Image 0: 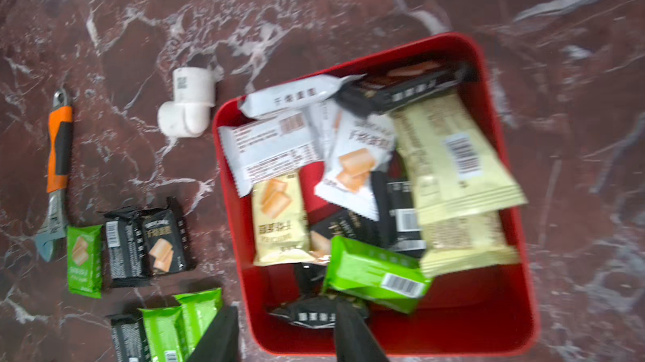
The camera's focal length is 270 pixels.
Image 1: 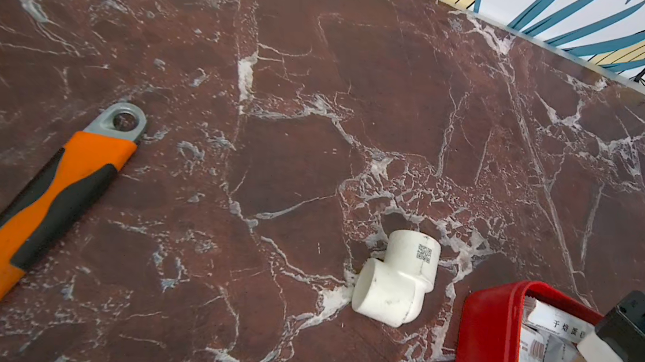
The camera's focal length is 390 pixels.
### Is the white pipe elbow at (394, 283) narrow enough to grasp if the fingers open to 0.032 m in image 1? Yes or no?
No

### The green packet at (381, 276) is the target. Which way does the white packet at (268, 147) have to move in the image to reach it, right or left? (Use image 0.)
Right

